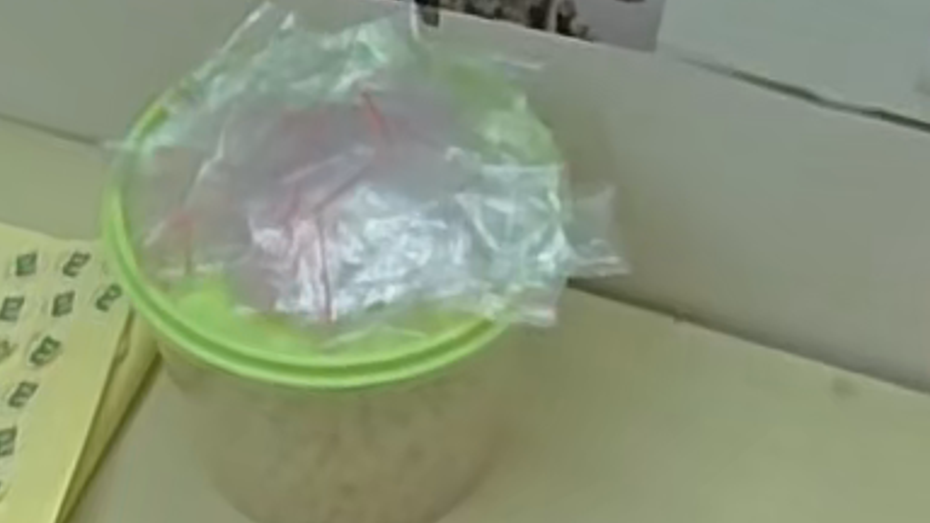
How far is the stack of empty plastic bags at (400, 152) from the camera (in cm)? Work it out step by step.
Edge pixels: (122, 189), (613, 189)
Actual size ≈ 22.2 cm
Apparent size = 613 − 122 = 491 px
Focal length ≈ 1350 px
Depth = focal length × actual size / apparent size = 1350 × 22.2 / 491 = 61.0 cm
